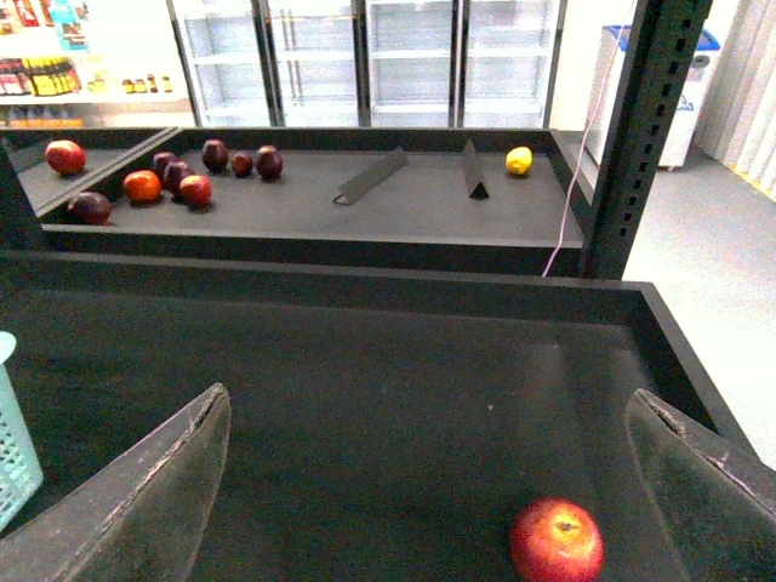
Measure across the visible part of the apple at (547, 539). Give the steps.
True size ≈ 8.0 cm
Edges: (509, 539), (602, 539)
Apparent size = 602 - 509 = 93 px
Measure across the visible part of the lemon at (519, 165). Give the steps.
True size ≈ 8.2 cm
Edges: (519, 147), (519, 177)
Apparent size = 177 - 147 = 30 px
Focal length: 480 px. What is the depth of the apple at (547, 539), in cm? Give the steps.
Depth = focal length · true size / apparent size = 480 · 8.0 / 93 = 41.3 cm
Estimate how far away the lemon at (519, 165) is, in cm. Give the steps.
Depth = focal length · true size / apparent size = 480 · 8.2 / 30 = 131.2 cm
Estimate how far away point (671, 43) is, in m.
0.577
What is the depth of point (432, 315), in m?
0.808
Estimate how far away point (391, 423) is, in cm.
61.7
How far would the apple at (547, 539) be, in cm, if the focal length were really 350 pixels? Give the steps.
Depth = focal length · true size / apparent size = 350 · 8.0 / 93 = 30.1 cm
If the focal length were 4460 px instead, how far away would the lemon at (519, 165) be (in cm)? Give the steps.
Depth = focal length · true size / apparent size = 4460 · 8.2 / 30 = 1219.1 cm
